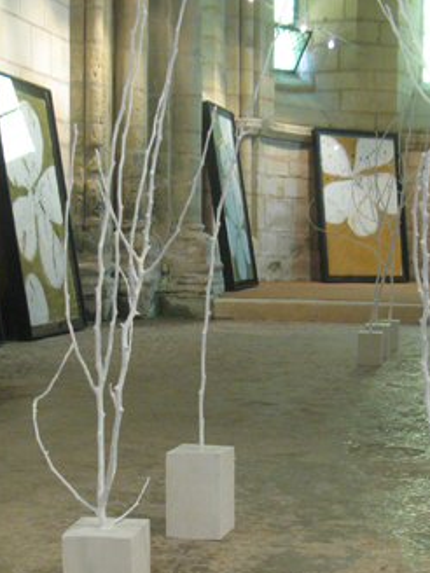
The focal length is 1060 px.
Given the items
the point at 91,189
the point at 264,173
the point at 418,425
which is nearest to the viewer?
the point at 418,425

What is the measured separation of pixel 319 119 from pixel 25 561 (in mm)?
11441

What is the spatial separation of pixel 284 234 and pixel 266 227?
0.99ft

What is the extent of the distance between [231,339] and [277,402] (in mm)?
2854

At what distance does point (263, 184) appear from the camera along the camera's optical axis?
1288 cm

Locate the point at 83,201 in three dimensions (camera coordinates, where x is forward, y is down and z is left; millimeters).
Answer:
(9161, -714, 1116)

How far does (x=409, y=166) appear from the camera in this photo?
44.1 ft

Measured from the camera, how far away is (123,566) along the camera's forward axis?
2.10m

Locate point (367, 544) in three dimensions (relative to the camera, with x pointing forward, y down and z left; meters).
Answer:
(2.77, 0.69, -0.41)

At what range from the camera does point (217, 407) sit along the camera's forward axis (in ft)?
15.8

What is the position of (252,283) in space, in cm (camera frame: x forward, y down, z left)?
(1179, -3, -42)

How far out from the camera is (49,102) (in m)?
8.45

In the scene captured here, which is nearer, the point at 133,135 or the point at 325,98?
the point at 133,135

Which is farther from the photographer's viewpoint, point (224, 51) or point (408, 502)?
point (224, 51)

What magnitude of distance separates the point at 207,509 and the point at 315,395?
2479mm

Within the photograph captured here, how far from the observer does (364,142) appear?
13.4 meters

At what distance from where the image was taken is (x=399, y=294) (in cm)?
1108

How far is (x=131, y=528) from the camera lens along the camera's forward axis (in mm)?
2222

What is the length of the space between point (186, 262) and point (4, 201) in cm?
276

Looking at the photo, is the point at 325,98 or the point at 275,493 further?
the point at 325,98

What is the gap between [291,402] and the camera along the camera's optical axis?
500 centimetres

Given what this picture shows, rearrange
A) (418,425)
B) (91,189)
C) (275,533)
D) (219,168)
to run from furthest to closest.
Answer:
1. (219,168)
2. (91,189)
3. (418,425)
4. (275,533)

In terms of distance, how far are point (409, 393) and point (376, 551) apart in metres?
2.62
